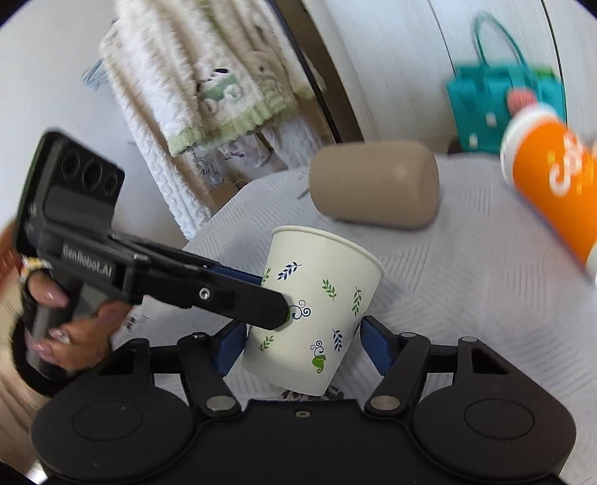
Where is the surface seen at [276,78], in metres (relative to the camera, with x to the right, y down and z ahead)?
(-0.071, -0.544, 0.699)

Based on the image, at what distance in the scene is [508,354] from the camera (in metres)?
0.121

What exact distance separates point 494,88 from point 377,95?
0.400 metres

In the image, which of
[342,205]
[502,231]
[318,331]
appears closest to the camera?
[318,331]

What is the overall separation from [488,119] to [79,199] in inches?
28.57

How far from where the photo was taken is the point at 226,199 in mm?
1356

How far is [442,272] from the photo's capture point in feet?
0.608

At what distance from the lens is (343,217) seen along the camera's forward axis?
0.268m

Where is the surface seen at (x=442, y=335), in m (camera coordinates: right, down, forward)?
(0.088, 0.047, 0.152)

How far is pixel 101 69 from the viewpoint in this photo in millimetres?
691

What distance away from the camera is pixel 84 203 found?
0.157 metres

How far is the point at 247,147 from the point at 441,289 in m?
1.185

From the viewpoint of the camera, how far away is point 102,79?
0.741 metres

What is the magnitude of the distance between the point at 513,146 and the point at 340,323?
8.19 inches

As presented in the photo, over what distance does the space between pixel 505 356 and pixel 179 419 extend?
16.4cm

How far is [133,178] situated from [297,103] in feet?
3.037

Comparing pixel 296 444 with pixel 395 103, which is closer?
pixel 296 444

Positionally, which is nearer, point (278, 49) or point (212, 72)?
point (212, 72)

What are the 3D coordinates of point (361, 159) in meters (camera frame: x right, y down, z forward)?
(0.052, -0.086, 0.220)

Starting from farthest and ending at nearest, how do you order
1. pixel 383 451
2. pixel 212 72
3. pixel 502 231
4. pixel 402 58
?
1. pixel 402 58
2. pixel 212 72
3. pixel 502 231
4. pixel 383 451

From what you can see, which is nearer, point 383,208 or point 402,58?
point 383,208

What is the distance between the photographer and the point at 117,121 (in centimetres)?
103.3

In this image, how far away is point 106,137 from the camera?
1.024 metres
